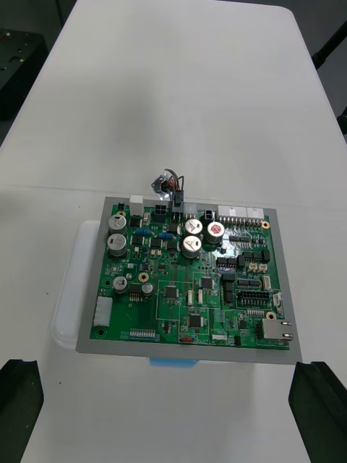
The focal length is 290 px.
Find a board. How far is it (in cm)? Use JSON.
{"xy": [212, 296], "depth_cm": 26.4}
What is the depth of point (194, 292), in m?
0.265
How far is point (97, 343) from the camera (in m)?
0.238
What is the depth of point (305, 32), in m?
2.721
